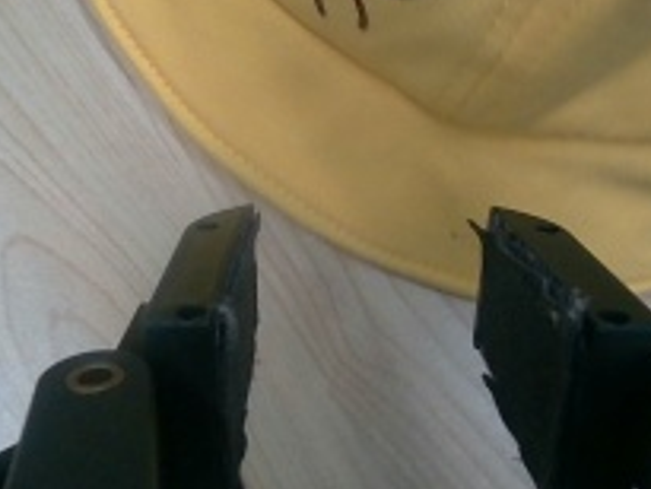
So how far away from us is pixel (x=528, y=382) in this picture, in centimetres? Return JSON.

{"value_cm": 8.6}

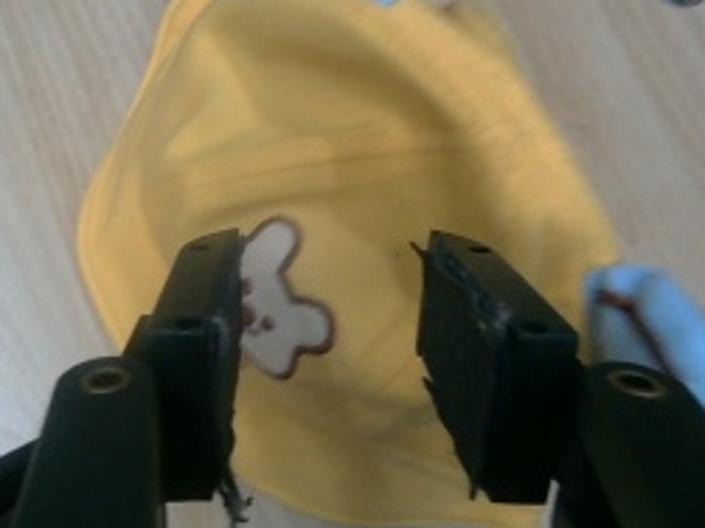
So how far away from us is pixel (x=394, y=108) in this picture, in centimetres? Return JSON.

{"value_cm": 15.2}

